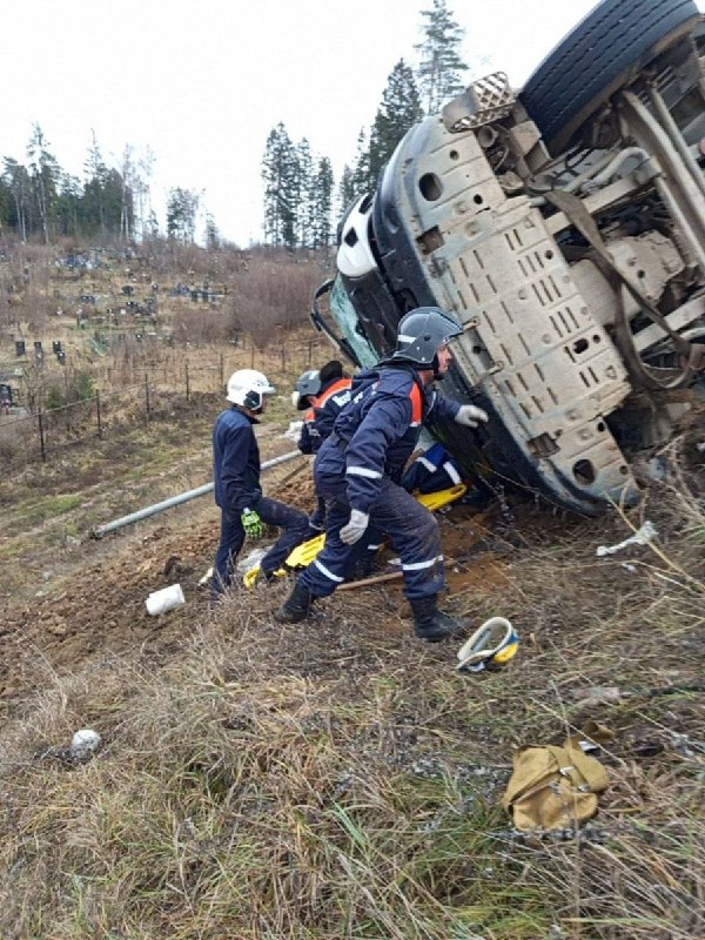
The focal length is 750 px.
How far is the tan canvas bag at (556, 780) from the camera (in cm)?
209.0
